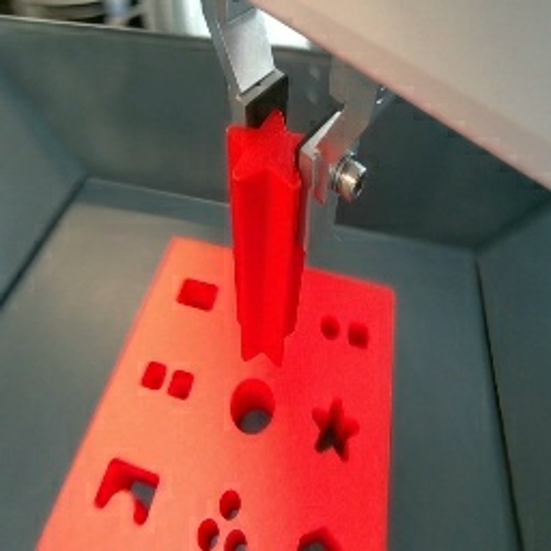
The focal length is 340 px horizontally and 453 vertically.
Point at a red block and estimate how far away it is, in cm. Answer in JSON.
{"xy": [190, 444], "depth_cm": 25.5}
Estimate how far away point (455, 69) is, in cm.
6.5
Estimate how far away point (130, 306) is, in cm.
37.6
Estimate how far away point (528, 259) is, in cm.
34.3
